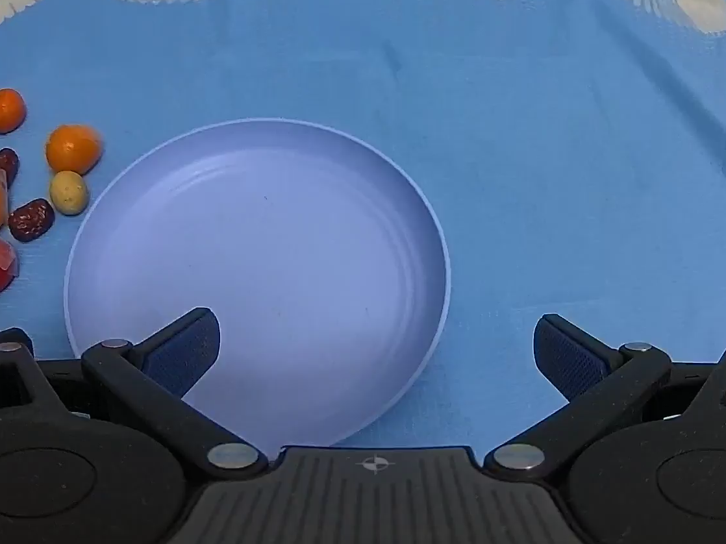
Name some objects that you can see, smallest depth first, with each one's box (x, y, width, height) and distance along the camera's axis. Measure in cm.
dried red date: [8, 198, 47, 45]; 24.5 cm
purple plate: [64, 119, 386, 337]; 25.4 cm
orange fruit: [45, 125, 58, 50]; 27.0 cm

